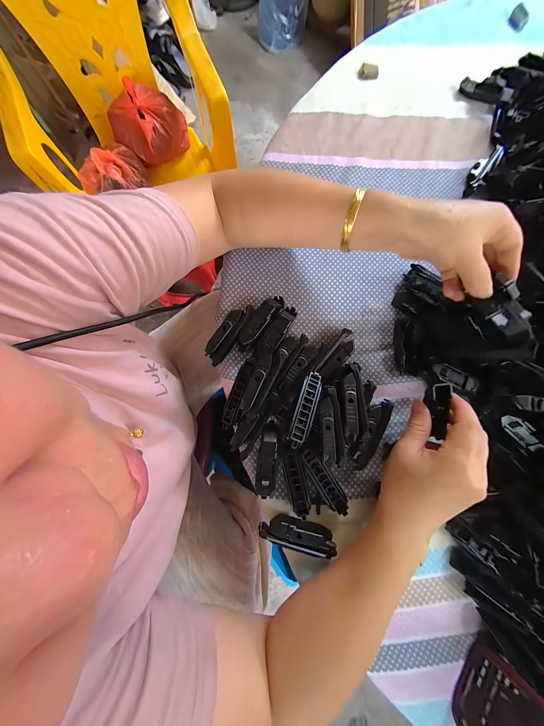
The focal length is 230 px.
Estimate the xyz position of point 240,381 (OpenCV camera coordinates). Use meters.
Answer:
(-0.035, 0.021, 0.255)

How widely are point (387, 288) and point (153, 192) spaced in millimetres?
279

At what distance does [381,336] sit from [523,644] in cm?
31.9

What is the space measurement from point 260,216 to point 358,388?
20.5 cm

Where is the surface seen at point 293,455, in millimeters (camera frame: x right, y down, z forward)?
(22, 96, 241)

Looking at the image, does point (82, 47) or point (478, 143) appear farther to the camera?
point (82, 47)

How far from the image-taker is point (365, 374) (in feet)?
0.91

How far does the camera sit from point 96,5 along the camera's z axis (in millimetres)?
640

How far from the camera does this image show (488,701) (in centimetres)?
21.3

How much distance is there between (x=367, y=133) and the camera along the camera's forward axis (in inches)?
12.82

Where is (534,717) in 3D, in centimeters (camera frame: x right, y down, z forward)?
(21.7, 29.3, 19.1)

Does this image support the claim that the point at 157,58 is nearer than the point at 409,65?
No

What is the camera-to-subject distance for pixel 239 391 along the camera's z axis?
9.94 inches

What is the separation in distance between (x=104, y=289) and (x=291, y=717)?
38.0 cm

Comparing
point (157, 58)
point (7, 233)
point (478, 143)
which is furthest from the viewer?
point (157, 58)

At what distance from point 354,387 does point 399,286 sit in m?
0.16

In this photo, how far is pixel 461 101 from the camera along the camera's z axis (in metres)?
0.34

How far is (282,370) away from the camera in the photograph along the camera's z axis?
0.843 ft

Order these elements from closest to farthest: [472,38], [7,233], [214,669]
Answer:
[7,233] → [214,669] → [472,38]

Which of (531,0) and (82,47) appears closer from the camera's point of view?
(531,0)

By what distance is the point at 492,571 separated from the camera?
0.754 feet

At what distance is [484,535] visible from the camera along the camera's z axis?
0.783 ft

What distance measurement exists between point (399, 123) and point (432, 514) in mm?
490
